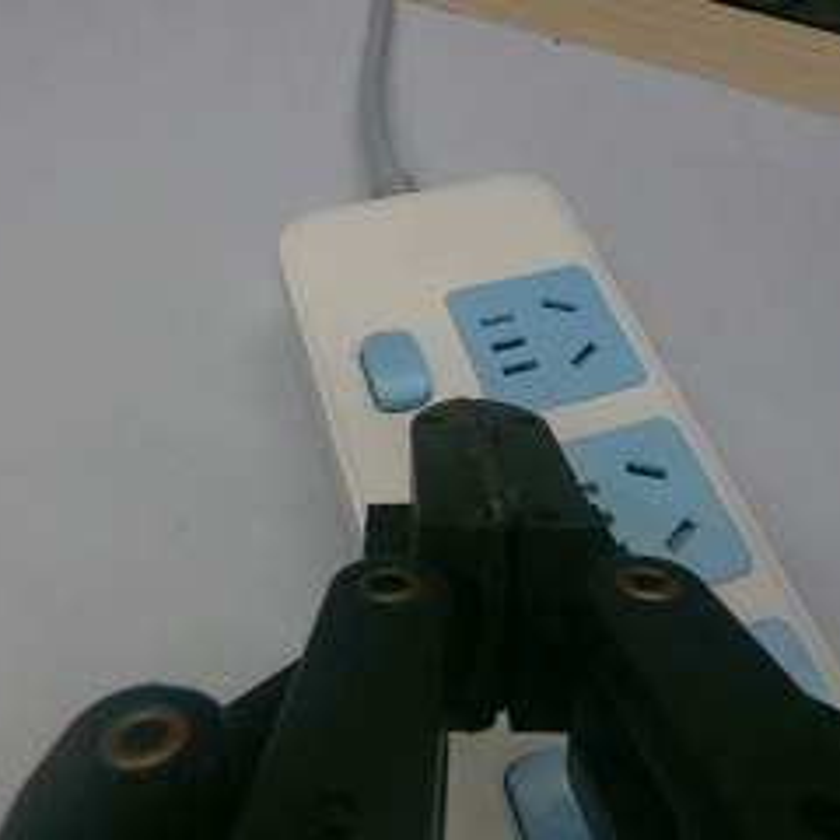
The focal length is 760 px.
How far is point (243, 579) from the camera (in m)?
0.161
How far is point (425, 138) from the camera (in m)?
0.242
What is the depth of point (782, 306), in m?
0.208
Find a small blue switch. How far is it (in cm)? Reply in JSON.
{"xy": [393, 372], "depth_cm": 15.2}
